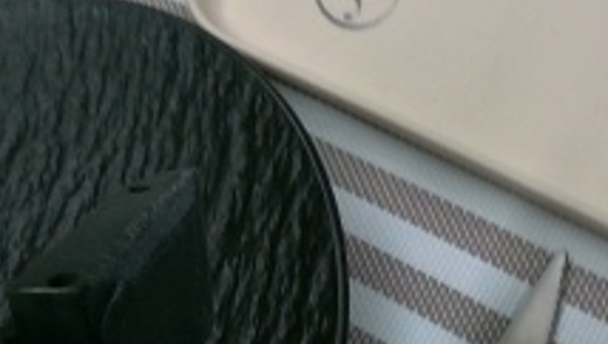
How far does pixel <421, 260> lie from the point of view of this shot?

17.4 centimeters

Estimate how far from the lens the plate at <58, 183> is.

20.0 centimeters

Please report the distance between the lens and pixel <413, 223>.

17.9 centimeters

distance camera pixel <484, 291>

16.6 centimeters

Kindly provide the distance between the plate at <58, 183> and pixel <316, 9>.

9.9 centimeters

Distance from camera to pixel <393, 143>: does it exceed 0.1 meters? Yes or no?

yes

